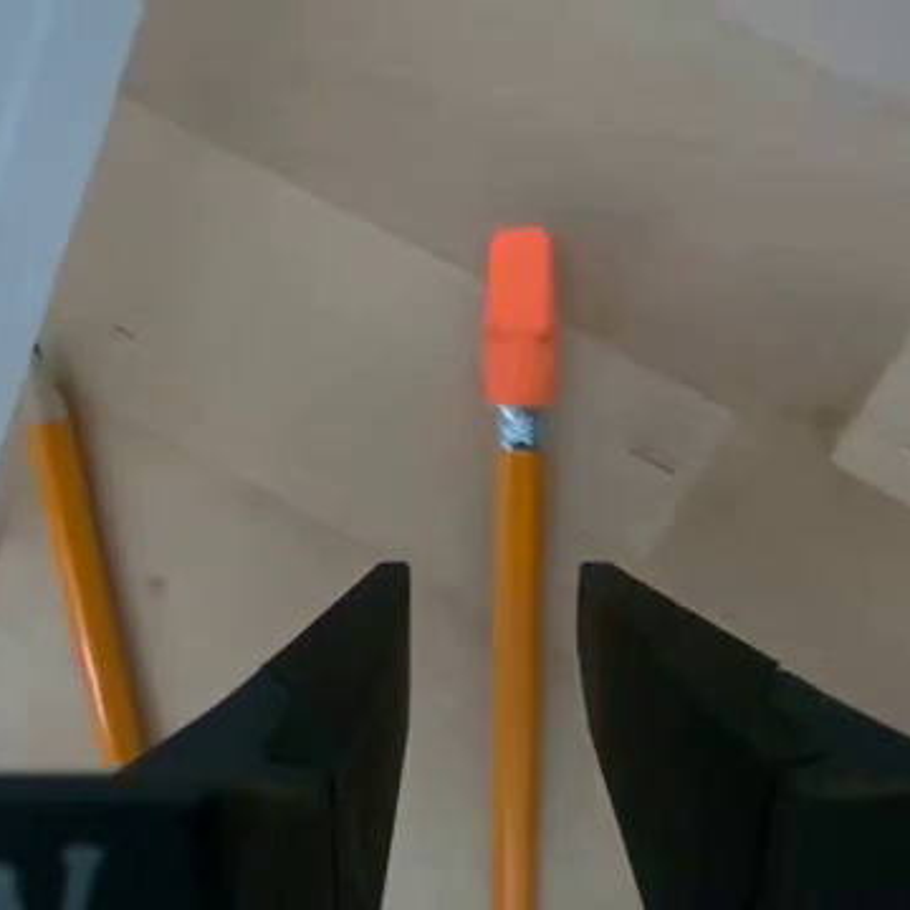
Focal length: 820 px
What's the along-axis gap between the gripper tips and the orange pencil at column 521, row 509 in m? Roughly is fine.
0.02 metres
